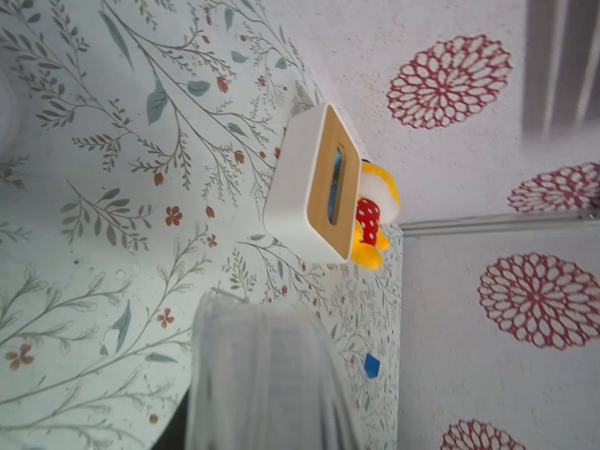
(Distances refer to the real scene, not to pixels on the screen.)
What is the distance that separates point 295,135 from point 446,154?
0.416 metres

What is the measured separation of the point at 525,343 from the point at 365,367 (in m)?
0.415

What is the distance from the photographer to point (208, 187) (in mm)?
233

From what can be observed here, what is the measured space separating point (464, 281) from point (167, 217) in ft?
2.622

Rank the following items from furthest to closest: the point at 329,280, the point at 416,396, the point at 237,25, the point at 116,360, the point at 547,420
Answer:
the point at 416,396
the point at 547,420
the point at 329,280
the point at 237,25
the point at 116,360

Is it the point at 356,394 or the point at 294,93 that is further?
the point at 356,394

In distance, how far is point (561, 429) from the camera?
22.86 inches

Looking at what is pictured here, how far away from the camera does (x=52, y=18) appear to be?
0.141m

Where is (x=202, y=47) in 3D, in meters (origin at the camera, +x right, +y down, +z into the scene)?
(-0.099, -0.168, 0.240)

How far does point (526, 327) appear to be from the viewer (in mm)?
662

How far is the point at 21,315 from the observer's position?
0.121m

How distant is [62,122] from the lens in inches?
5.58

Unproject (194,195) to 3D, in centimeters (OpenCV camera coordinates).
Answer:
(-9.8, -2.5, 22.0)

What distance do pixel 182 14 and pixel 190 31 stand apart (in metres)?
0.014

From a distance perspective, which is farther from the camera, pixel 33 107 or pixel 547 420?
pixel 547 420

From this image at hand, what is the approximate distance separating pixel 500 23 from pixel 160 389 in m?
0.564

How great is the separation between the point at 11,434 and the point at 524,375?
846 mm

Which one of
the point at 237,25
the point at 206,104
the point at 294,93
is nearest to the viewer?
the point at 206,104

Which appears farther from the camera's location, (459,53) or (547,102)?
(547,102)

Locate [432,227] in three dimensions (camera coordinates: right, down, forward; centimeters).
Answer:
(39.2, 0.7, 83.4)

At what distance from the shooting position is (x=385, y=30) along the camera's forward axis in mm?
398

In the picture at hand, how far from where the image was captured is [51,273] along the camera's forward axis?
0.133m

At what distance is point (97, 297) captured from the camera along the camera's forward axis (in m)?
0.152
